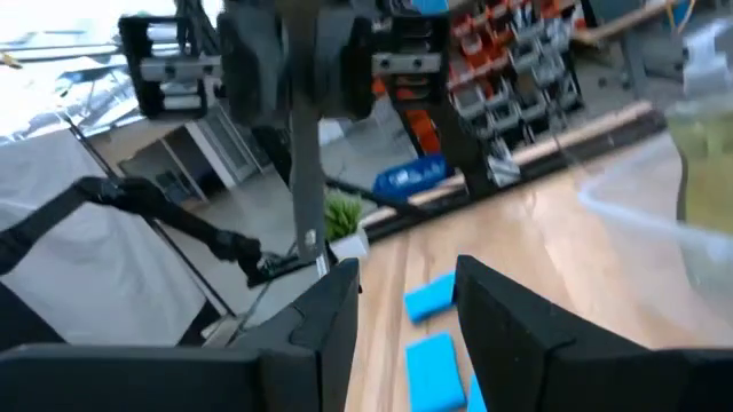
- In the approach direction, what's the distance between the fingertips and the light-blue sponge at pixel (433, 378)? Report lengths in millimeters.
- It's 233 millimeters.
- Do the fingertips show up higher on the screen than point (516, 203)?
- No.
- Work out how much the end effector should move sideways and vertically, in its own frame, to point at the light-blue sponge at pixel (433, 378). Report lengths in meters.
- You'd move 0.064 meters right and 0.277 meters down.
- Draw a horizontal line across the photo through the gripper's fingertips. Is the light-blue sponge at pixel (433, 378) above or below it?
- The light-blue sponge at pixel (433, 378) appears below the gripper's fingertips in the photo.
